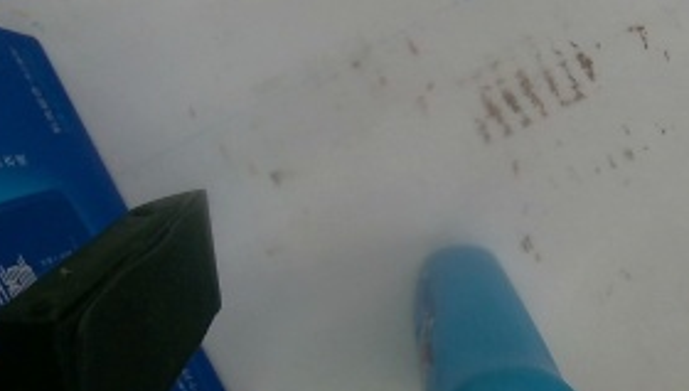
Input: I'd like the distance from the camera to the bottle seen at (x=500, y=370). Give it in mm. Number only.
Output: 149
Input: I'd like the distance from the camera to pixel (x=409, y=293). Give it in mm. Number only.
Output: 305
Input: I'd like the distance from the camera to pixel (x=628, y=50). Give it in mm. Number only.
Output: 273
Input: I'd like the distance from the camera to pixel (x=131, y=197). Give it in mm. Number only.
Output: 316
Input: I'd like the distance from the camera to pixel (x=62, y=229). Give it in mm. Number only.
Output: 257
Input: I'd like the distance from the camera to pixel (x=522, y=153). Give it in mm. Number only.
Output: 287
